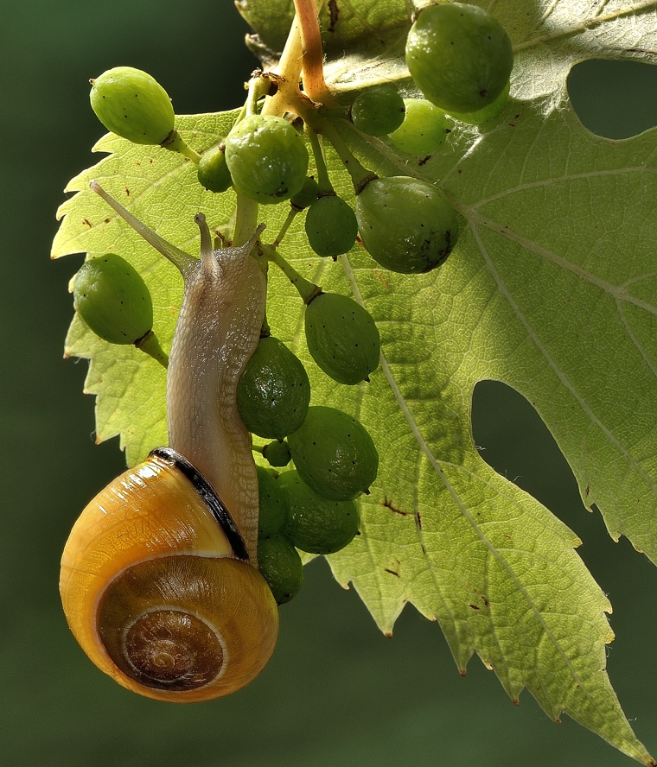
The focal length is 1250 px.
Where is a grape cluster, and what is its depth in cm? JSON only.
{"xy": [334, 226], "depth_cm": 11.6}
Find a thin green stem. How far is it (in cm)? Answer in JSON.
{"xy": [347, 158], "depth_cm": 11.7}
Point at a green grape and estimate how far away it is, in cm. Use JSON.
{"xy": [406, 224], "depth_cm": 11.2}
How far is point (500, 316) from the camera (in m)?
0.136
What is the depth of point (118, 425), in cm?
15.2
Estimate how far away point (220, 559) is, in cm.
12.3
